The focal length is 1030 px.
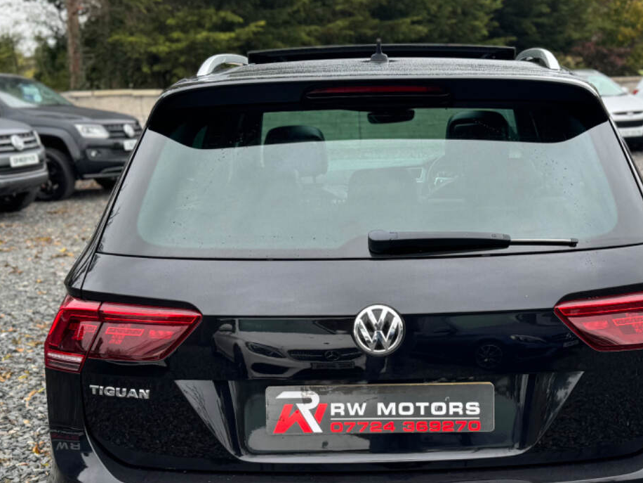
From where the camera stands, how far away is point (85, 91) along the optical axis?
84.7 ft

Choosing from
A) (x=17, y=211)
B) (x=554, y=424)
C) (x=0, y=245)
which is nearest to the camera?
(x=554, y=424)

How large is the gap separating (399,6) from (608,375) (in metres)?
28.8

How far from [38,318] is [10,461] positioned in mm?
3036

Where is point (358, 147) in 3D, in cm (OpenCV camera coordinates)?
(10, -25, 283)

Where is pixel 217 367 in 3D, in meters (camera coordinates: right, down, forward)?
(-0.25, 0.30, 2.51)

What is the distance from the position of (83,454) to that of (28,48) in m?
30.1

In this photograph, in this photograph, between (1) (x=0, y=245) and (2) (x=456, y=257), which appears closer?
(2) (x=456, y=257)

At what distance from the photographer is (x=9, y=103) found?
51.5ft

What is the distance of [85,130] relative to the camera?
50.1 feet

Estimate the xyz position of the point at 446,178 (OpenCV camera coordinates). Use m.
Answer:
(0.33, -0.16, 2.73)

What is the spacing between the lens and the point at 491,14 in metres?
34.5

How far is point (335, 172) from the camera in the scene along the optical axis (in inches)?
108

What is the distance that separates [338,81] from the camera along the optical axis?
2841 mm

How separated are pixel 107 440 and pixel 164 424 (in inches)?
6.9

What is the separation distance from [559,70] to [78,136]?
12.9 m

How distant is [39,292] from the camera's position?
877 centimetres

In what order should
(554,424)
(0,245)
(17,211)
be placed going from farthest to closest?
(17,211), (0,245), (554,424)

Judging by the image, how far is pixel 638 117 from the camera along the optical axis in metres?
21.1

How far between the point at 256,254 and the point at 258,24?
77.6ft

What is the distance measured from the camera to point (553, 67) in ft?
10.6

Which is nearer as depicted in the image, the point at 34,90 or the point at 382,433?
the point at 382,433
